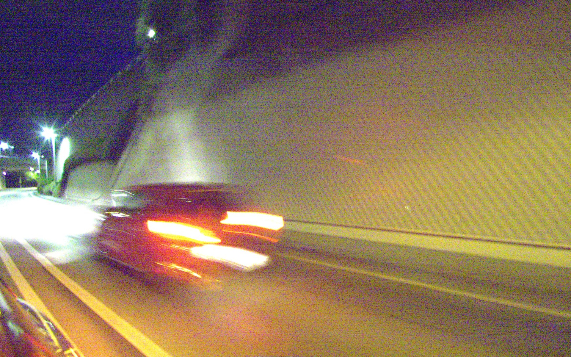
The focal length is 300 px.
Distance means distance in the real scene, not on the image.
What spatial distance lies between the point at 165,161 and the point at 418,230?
937 centimetres

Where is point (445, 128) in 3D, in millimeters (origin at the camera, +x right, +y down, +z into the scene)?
(2786, -809, 5025)

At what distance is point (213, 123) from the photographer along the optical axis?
30.6 ft

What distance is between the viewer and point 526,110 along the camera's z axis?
4305mm

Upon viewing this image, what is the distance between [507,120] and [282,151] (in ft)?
14.7

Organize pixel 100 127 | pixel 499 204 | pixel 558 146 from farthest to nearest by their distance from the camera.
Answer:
pixel 100 127 → pixel 499 204 → pixel 558 146

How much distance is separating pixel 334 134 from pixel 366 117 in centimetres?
78

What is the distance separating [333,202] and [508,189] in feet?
9.95

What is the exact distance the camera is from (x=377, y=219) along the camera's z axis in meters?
5.81

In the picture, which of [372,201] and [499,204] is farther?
[372,201]

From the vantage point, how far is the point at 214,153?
933 cm

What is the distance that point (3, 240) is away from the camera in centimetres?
824

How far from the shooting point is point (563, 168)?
4.07 metres

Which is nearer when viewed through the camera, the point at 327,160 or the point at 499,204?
the point at 499,204

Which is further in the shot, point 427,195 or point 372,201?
point 372,201

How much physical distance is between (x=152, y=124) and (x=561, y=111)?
12340 mm

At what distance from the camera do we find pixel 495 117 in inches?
181

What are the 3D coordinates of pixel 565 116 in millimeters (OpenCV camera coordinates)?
(3873, -809, 4042)

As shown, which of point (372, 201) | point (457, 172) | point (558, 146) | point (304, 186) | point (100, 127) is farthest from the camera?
point (100, 127)

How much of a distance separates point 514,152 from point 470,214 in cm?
110

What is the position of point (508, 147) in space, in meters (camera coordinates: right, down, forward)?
(3.44, -0.45, 4.48)

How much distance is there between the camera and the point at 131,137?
1415 cm

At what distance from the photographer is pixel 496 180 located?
4.58m
